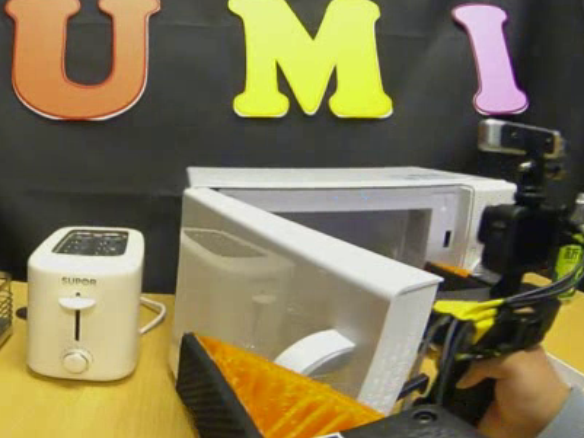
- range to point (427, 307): 20 cm
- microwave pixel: (388, 204)
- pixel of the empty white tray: not in this picture
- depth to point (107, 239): 53 cm
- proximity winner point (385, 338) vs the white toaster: point (385, 338)
